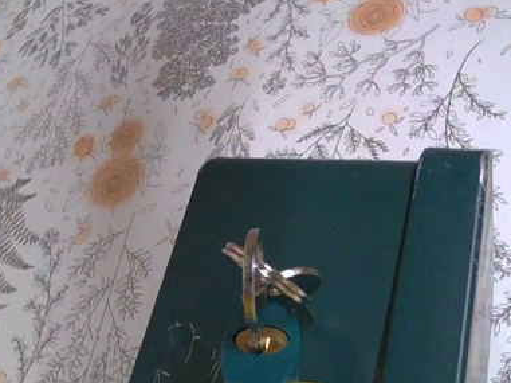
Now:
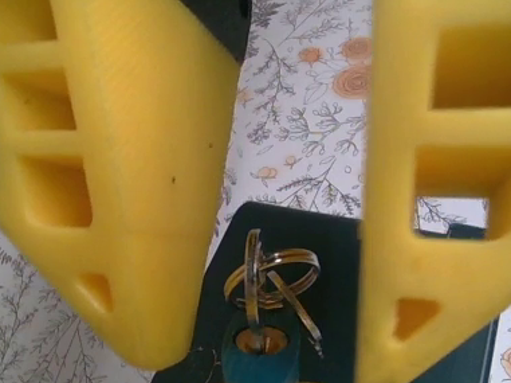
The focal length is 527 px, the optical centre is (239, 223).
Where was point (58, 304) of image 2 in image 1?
[87, 279]
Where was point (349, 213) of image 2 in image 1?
[374, 157]
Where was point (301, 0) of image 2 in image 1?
out of view
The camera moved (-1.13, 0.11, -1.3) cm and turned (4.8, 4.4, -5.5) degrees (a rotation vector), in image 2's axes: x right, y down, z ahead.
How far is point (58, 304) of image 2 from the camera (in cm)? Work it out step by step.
In image 1: (87, 279)
Lens distortion: small
Corrected for the turn = (87, 279) rotated by (-4.8, -4.4, 5.5) degrees = (33, 309)
Disparity in x = 33 − 58 = -25 px
Pixels from centre = 33 − 239 = -206 px
Depth = (focal length × move right − pixels from centre × move ahead) ÷ disparity = (527 × (-1.13) − (-206) × (-1.3)) ÷ (-25) = (-595.51 − 267.8) ÷ (-25) = -863.31 ÷ (-25) = 34.5 cm
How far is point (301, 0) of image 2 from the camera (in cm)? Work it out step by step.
In image 1: out of view, so can't triangulate
Depth ≈ 49.5 cm
